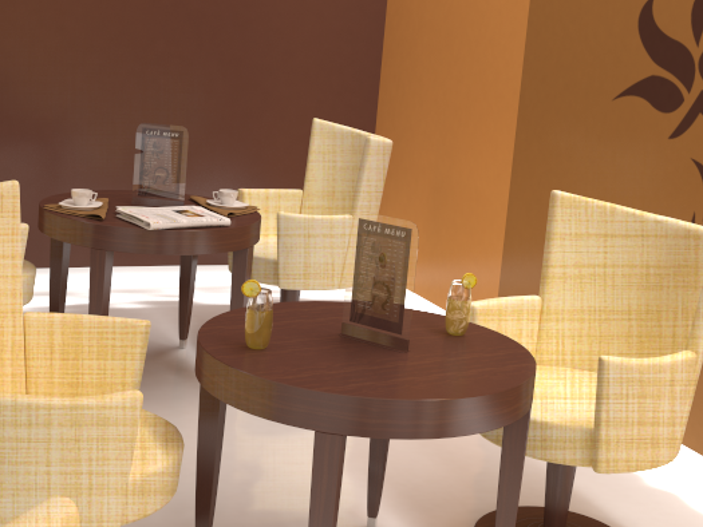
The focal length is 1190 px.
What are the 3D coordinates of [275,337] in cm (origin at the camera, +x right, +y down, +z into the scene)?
(-20, 19, 307)

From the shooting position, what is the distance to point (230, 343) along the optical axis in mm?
2990

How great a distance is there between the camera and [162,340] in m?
5.37

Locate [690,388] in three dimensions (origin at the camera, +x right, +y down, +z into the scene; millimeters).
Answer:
(947, 349, 3329)

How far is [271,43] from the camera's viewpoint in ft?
20.8

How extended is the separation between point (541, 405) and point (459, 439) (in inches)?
42.1

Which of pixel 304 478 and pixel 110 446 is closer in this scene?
pixel 110 446

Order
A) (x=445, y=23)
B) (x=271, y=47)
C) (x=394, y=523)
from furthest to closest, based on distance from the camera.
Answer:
(x=271, y=47) > (x=445, y=23) > (x=394, y=523)

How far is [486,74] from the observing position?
18.2 ft

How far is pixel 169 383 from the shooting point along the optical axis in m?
4.79

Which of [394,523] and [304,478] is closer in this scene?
[394,523]

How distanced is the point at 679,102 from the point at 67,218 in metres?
2.28

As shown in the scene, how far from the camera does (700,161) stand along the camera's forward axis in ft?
13.7

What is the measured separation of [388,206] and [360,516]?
306 centimetres

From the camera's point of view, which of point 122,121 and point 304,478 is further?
point 122,121

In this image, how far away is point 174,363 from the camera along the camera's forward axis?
5.05m

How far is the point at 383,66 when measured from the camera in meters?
6.60

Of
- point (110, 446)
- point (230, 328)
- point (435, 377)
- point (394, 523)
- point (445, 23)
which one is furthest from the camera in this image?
point (445, 23)

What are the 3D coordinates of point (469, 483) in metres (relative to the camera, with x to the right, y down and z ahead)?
(0.40, 0.74, 4.03)

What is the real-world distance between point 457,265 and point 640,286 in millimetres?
2160

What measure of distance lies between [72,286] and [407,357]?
355cm

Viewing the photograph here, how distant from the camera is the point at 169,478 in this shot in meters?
2.79

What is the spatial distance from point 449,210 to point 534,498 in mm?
2210
